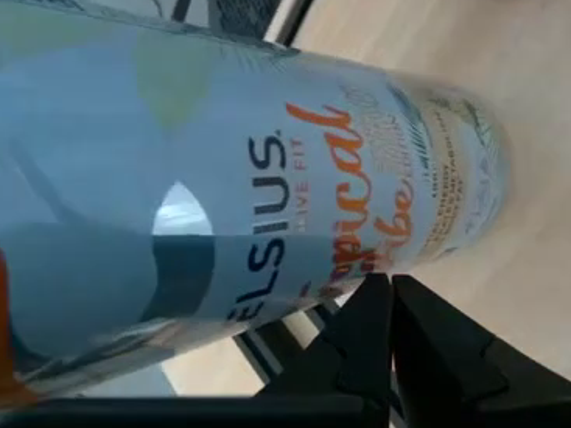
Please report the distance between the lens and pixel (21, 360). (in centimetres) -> Somewhere near 6.9 centimetres.
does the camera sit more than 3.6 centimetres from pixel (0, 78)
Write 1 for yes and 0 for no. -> 1
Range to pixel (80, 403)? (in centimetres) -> Roughly 3.7 centimetres.
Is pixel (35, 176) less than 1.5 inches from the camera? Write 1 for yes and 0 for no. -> 0
